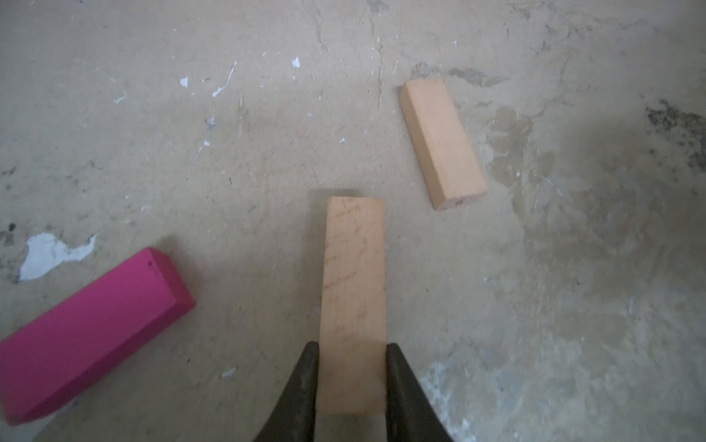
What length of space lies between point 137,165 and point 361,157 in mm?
123

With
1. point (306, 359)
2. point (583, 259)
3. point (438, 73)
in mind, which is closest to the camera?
point (306, 359)

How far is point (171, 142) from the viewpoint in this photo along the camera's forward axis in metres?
0.141

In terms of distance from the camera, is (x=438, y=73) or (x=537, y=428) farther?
(x=438, y=73)

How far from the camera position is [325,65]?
17.0cm

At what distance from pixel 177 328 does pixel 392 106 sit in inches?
6.38

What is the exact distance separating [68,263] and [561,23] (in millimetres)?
362

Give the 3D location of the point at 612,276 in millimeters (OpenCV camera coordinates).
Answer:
(140, 29, 132)

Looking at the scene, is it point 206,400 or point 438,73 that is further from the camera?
point 438,73

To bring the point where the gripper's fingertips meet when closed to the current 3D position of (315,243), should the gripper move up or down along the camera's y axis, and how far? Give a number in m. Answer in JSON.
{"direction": "up", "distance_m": 0.039}

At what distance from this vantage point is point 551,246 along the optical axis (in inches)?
5.34

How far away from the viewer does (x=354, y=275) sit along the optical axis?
0.098 m

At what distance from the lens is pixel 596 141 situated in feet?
0.537

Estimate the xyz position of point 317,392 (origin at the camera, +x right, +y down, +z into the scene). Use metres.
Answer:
(-0.011, 0.055, 0.083)

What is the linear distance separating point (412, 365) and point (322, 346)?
4.8 cm

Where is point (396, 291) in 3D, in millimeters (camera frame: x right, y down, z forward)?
(22, 34, 122)

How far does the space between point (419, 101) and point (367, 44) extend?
0.070 m

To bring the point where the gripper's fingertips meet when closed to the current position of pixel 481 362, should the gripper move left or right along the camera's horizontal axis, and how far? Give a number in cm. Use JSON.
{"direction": "right", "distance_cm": 6.1}

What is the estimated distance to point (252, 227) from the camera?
5.02 inches

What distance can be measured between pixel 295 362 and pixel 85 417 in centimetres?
8.3

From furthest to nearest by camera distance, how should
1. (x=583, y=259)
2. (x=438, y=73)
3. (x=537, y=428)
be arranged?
1. (x=438, y=73)
2. (x=583, y=259)
3. (x=537, y=428)

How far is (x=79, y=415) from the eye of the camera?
98 millimetres

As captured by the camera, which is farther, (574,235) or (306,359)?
(574,235)

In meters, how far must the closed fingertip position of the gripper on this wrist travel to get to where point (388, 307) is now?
0.033

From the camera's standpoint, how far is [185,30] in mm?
172

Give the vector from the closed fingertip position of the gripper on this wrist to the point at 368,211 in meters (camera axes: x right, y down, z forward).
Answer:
(0.008, -0.054, 0.014)

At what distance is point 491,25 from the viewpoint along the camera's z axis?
19.8 centimetres
